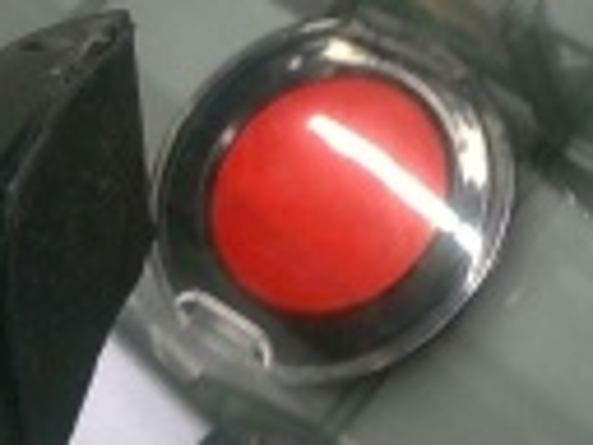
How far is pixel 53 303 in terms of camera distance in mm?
78

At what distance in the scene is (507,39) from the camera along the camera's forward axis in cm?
13.4

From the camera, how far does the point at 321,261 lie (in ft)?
0.526

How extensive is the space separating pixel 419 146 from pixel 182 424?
0.059m

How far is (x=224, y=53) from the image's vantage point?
0.629 feet

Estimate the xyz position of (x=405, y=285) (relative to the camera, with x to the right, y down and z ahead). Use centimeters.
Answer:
(1.7, 0.9, 15.5)

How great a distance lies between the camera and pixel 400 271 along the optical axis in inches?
6.12

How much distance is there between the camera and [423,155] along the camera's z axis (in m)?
0.161

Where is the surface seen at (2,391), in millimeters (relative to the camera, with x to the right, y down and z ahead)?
(-20, 11, 74)

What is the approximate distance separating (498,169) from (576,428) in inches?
1.60

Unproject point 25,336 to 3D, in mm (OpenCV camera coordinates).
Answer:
(-19, 8, 74)

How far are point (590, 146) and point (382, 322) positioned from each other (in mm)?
44

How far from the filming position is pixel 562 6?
168mm

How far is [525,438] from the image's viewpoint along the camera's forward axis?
15.0 centimetres

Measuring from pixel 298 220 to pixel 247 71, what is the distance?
0.031m

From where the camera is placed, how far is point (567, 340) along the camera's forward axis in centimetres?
15.1

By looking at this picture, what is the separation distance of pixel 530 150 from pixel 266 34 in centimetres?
5.3
